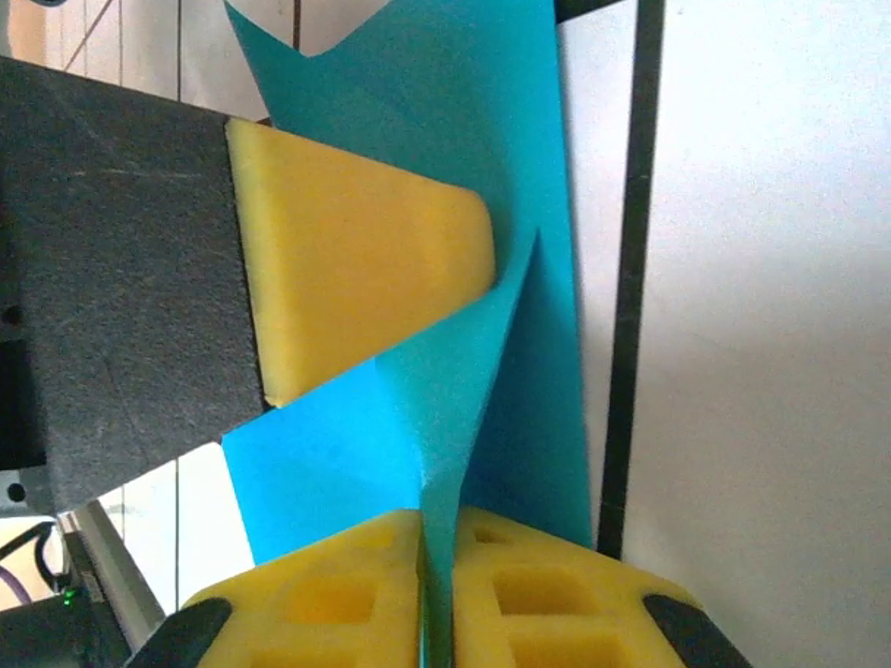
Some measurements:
| planar gripper move to the teal paper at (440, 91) | 0 cm to the right, 6 cm up |
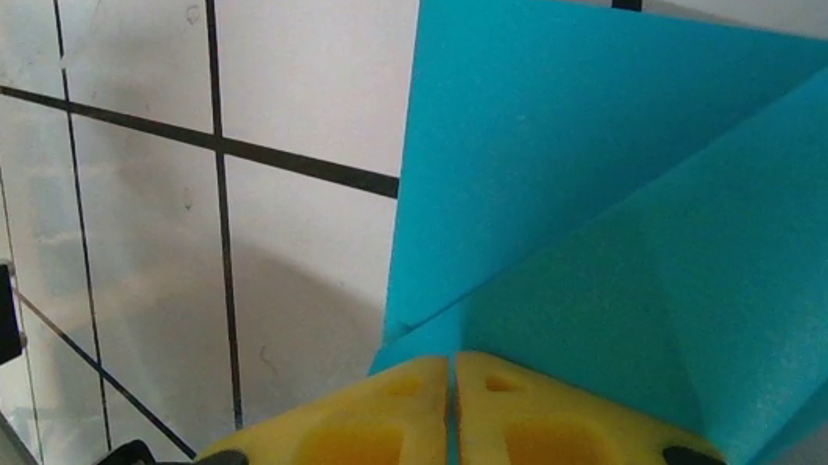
| planar gripper move to the teal paper at (742, 293) | 3 cm to the right, 3 cm up |
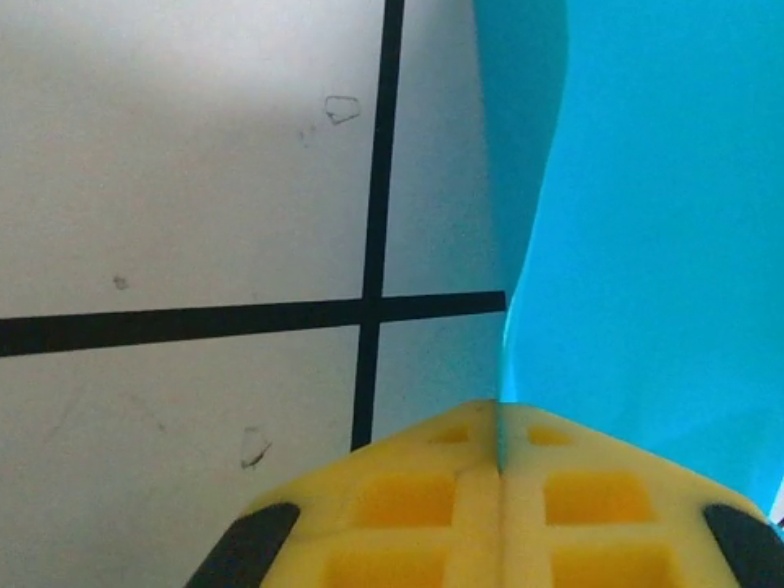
| planar gripper move to the teal paper at (703, 108) | 5 cm to the right, 3 cm up |
